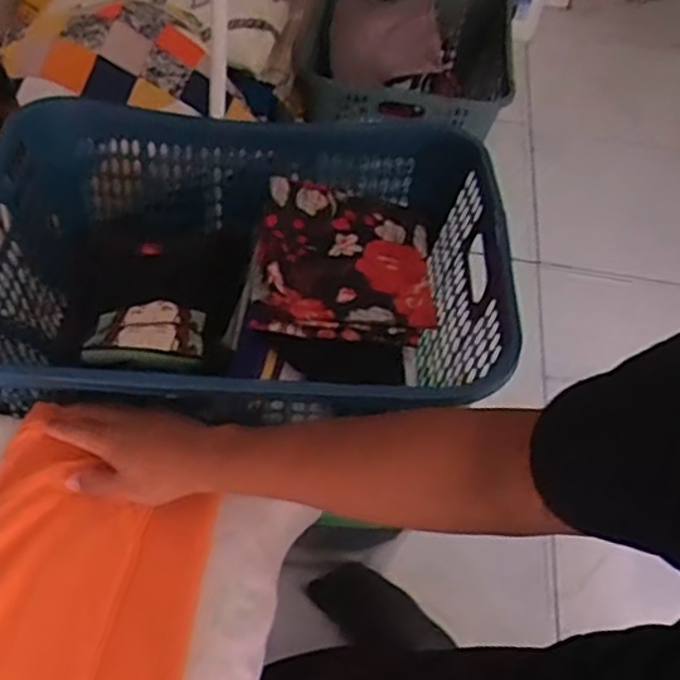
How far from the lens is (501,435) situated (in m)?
0.52

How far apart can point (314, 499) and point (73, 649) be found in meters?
0.21

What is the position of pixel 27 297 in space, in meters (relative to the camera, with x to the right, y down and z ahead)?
(-0.373, -0.050, 0.887)

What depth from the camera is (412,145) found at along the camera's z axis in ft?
3.08

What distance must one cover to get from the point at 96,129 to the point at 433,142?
1.364 ft

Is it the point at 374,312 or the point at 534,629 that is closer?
the point at 374,312

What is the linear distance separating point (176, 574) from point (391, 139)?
577 millimetres

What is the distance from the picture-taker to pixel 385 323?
878mm

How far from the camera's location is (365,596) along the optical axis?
3.891 ft

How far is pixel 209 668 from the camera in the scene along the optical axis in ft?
1.96

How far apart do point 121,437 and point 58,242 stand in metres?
0.41

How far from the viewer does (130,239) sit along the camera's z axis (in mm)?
999

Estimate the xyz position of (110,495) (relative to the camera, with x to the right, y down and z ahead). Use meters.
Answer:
(-0.195, 0.132, 0.638)

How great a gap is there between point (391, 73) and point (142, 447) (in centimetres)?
121.7

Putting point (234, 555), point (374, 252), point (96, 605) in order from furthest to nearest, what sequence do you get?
point (374, 252)
point (234, 555)
point (96, 605)

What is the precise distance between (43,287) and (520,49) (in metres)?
2.08

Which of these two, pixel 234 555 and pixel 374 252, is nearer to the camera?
pixel 234 555

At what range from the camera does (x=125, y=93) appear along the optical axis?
115.0 centimetres

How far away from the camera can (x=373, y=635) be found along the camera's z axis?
1171 mm

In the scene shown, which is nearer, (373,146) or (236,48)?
(373,146)

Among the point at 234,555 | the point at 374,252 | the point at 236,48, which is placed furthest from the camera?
the point at 236,48

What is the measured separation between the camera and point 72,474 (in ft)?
2.15

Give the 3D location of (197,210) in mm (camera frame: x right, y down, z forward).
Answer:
(-195, -176, 1029)
